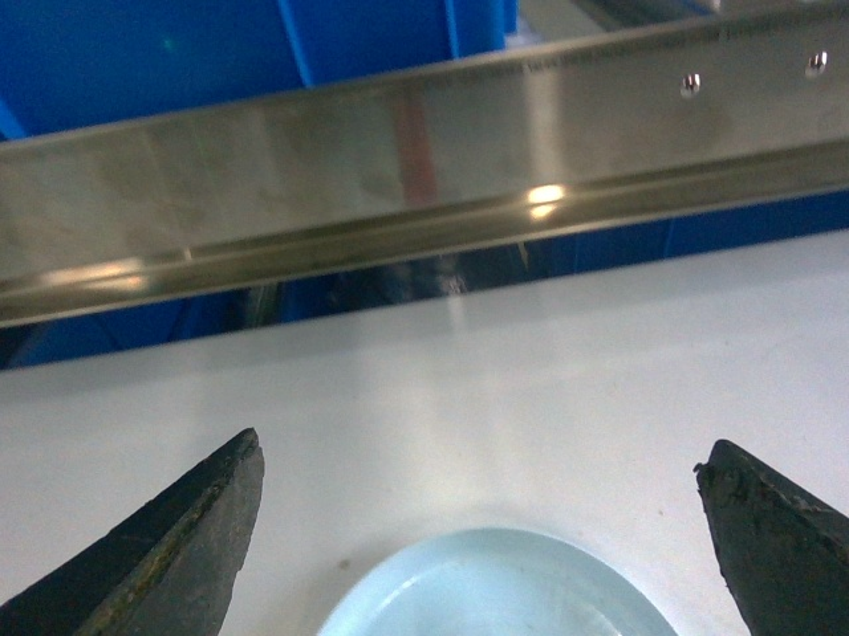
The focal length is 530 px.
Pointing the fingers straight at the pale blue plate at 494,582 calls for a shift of 1.8 cm right and 16.5 cm down.
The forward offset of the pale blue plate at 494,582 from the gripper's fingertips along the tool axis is 8.3 cm.
